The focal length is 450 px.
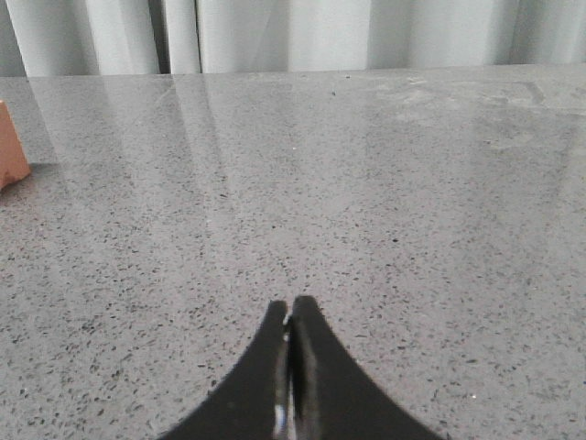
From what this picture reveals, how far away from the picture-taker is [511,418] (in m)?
0.166

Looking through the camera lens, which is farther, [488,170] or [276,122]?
[276,122]

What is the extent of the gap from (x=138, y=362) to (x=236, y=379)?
0.135m

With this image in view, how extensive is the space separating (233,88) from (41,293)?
1.265 ft

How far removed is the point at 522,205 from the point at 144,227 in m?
0.244

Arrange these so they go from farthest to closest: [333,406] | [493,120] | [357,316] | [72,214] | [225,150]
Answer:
1. [493,120]
2. [225,150]
3. [72,214]
4. [357,316]
5. [333,406]

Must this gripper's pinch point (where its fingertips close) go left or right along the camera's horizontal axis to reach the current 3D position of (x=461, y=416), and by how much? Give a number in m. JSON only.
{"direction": "right", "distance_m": 0.060}

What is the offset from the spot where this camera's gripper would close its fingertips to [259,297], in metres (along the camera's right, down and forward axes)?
(-0.018, 0.012, 0.110)

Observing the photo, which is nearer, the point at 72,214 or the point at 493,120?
the point at 72,214

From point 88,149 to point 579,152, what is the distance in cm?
41.3

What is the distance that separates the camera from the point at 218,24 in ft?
1.975

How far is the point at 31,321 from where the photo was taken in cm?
21.9

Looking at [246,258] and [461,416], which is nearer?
[461,416]

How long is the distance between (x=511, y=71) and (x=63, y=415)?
1.984 ft

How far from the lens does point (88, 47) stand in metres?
0.655

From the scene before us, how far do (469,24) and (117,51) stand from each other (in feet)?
1.561

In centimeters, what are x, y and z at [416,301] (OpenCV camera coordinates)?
(6.1, 4.5, 22.1)

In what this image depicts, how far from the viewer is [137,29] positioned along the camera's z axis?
0.615 m

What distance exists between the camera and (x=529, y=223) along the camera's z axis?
27.6 cm

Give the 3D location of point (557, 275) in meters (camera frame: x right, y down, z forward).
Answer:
(0.137, 0.034, 0.233)

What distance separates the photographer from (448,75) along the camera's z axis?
57.5 centimetres

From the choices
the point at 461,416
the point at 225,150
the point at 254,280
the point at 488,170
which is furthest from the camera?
the point at 225,150

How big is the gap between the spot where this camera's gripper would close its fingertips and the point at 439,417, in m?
0.085

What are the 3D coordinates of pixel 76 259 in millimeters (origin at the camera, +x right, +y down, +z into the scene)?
(-123, 29, 262)

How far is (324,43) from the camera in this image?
61.6cm

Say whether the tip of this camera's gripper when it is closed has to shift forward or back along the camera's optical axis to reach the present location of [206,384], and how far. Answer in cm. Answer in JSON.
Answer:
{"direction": "forward", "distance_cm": 6.7}

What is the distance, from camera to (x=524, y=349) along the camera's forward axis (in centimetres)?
19.3
